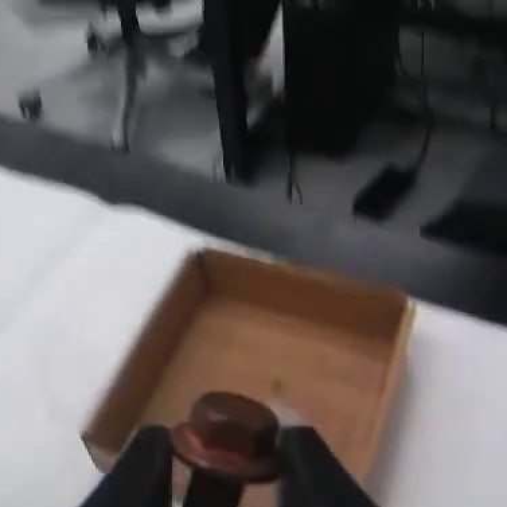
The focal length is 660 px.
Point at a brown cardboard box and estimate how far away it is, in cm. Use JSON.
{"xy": [303, 342], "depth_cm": 45.3}
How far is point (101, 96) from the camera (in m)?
2.076
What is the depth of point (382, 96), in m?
1.955
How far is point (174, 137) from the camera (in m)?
1.924
